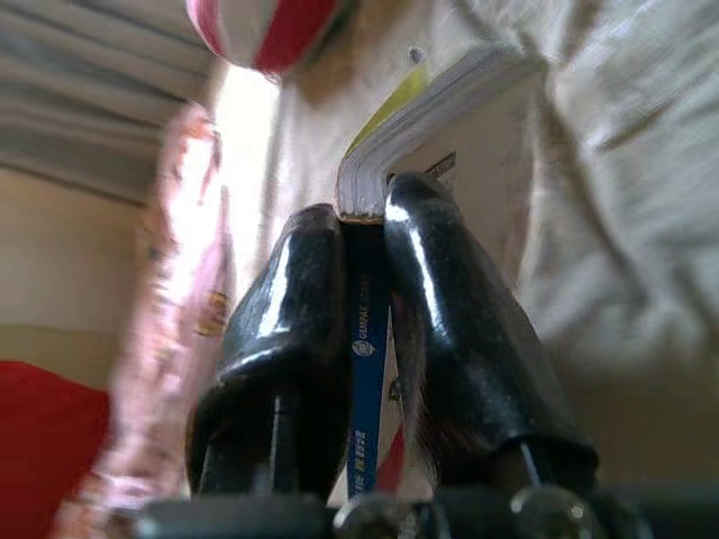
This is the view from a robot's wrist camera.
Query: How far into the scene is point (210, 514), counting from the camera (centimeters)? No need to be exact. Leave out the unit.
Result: 5
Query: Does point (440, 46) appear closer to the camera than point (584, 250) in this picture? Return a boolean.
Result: false
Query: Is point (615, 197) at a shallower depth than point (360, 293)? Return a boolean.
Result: false
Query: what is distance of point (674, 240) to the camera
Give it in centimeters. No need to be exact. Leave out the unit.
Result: 18
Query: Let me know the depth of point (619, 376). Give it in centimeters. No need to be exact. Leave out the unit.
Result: 19
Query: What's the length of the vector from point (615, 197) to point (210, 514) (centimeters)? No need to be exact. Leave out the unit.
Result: 22
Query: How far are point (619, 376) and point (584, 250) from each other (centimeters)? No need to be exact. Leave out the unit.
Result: 6
